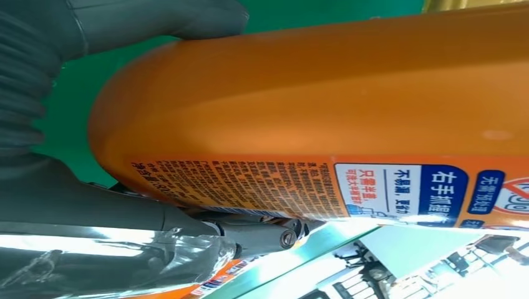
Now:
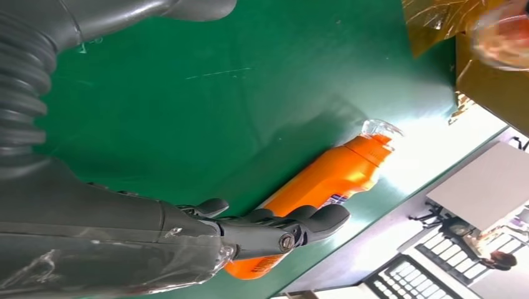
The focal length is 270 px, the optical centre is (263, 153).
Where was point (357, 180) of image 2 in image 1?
hidden
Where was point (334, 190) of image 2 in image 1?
hidden
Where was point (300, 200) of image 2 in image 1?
hidden
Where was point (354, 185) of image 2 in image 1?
hidden
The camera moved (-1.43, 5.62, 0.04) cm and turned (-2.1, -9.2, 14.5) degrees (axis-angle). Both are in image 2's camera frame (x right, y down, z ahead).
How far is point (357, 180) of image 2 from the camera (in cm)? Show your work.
Match in image 1: hidden, so can't triangulate
Depth ≈ 38.7 cm
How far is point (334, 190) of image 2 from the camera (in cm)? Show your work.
Match in image 1: hidden, so can't triangulate
Depth ≈ 38.4 cm
